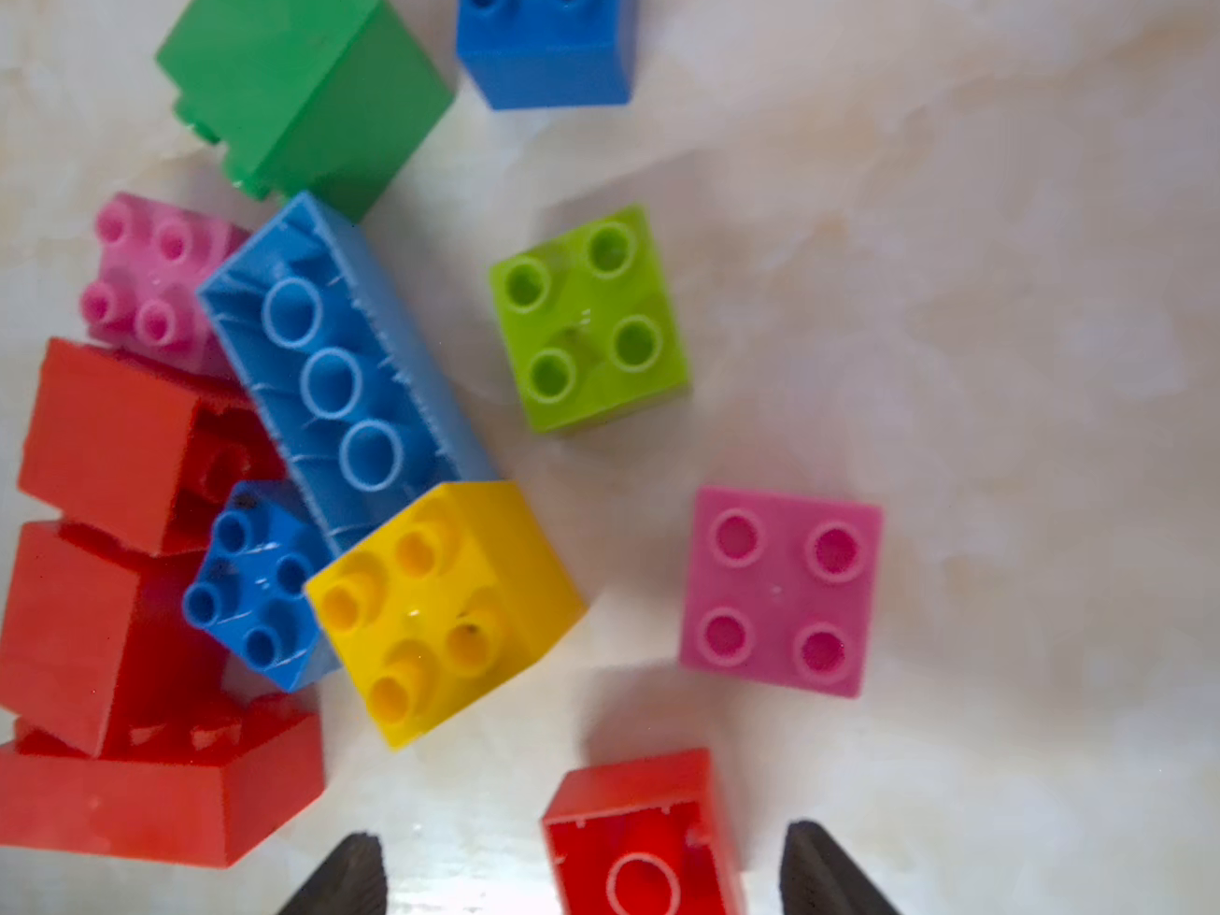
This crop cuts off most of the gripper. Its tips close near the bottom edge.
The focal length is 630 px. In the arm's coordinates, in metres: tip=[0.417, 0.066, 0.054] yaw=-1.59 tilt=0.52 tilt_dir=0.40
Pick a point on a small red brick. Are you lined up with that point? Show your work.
Small red brick: at (645, 878)
Where the gripper would land: (614, 800)
Offset right in the picture ≈ 0.005 m
Offset up in the picture ≈ -0.014 m
Picture right, in the arm's axes = (cos(yaw), sin(yaw)) = (cos(-1.59), sin(-1.59)) = (-0.019, -1.000)
Picture up, in the arm's axes = (-sin(yaw), cos(yaw)) = (1.000, -0.019)
Move = offset right × picture right + offset up × picture up = 0.005 × (-0.019, -1.000) + (-0.014) × (1.000, -0.019) = (-0.014, -0.005) m
Goal = tip + move = (0.417, 0.066) + (-0.014, -0.005) = (0.403, 0.061) m
Distance to move = √((-0.014)² + (-0.005)²) = 0.015 m
Lined up (within 0.02 m)? 0.015 < 0.02, so yes
